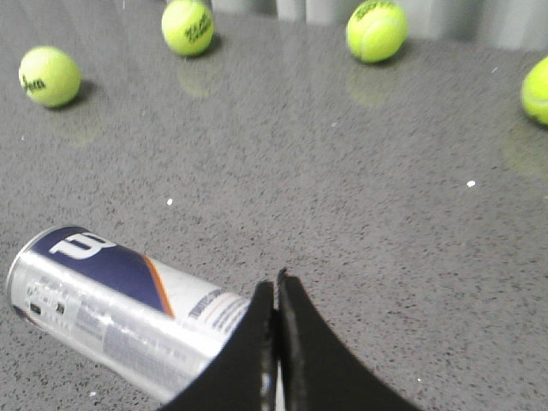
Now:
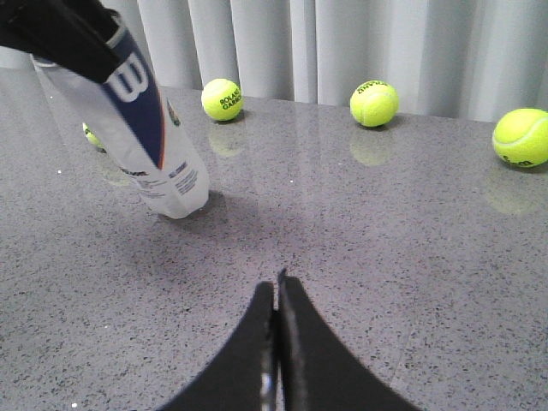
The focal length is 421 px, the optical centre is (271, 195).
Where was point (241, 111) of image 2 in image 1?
[213, 40]
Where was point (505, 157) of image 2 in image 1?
[536, 116]
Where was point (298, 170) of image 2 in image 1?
[284, 136]
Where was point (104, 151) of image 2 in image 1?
[52, 111]
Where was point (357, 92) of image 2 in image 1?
[356, 16]
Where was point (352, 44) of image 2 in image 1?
out of view
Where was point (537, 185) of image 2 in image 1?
out of view
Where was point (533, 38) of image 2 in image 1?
out of view
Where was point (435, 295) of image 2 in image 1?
[445, 335]
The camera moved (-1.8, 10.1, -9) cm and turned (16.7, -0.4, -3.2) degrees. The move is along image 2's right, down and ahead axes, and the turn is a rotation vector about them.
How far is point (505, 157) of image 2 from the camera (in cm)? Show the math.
In image 1: (536, 116)
Lens distortion: small
Corrected for the turn = (536, 116) rotated by (-16.7, 0.4, 3.2) degrees = (539, 255)
Disparity in y = 255 - 157 = 98 px
Pixels from centre = 255 - 195 = 60 px
Depth = (focal length * move down - pixels from centre * move ahead) / disparity = (421 * 10.1 - 60 * (-9)) / 98 = (4252.1 - (-540)) / 98 = 4792.1 / 98 = 48.9 cm
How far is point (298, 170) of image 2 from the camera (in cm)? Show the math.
In image 1: (284, 136)
Lens distortion: small
Corrected for the turn = (284, 136) rotated by (-16.7, 0.4, 3.2) degrees = (287, 260)
Disparity in y = 260 - 170 = 90 px
Pixels from centre = 260 - 195 = 65 px
Depth = (focal length * move down - pixels from centre * move ahead) / disparity = (421 * 10.1 - 65 * (-9)) / 90 = (4252.1 - (-585)) / 90 = 4837.1 / 90 = 53.7 cm
